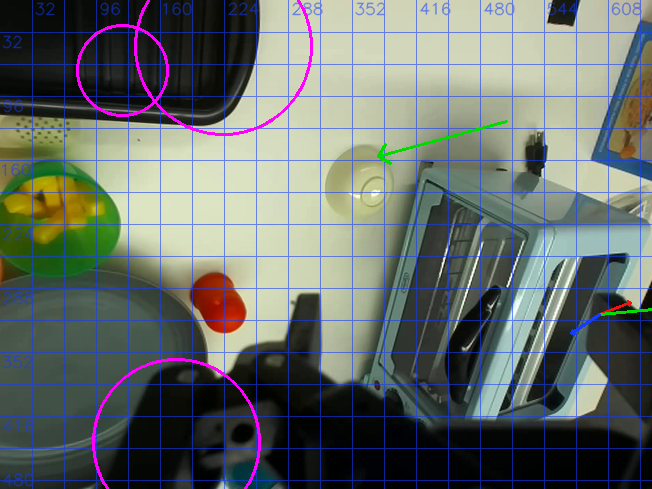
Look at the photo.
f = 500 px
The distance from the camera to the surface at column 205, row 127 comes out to 455 mm.
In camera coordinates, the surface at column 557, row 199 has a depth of 550 mm.
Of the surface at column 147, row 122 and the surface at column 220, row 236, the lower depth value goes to the surface at column 147, row 122.
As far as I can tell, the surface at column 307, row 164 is 519 mm from the camera.
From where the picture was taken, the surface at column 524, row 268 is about 447 mm away.
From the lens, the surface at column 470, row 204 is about 507 mm away.
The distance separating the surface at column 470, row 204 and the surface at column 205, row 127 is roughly 270 mm.
